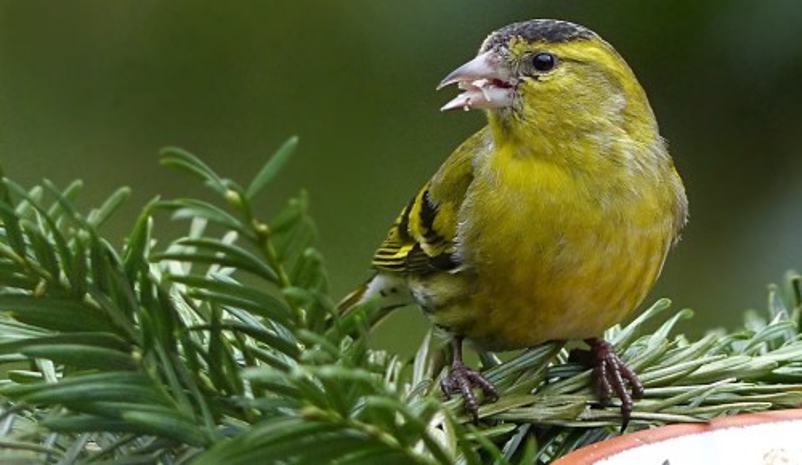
Question: If I'm looking through this camera, how far away is the yellow green bird near column 538, row 209?
Answer: 15.7 in.

Question: How distant is the point at column 703, row 364 from the yellow green bird near column 538, row 209?
Answer: 3.2 in.

Question: From this vantage point, how far off is the point at column 637, row 151?
Answer: 16.2 in.

Question: Looking at this photo, what's the depth of the point at column 589, row 263?
Answer: 15.3 in.

Question: Give the depth of the point at column 454, row 270 relative to the camera.
Answer: 16.0 in.

